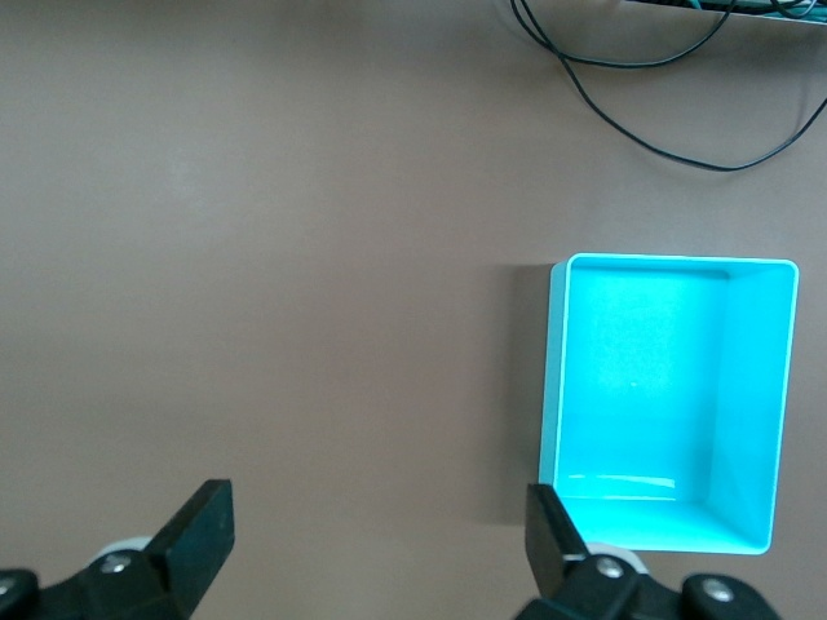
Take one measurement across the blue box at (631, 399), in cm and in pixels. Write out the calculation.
Physical span ≈ 25.3 cm
Edge pixels: (545, 394), (784, 409)
Span in pixels = √((784 - 545)² + (409 - 394)²) = 239 px
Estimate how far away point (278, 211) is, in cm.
60.6
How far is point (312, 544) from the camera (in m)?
0.64
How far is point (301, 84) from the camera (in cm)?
59.2
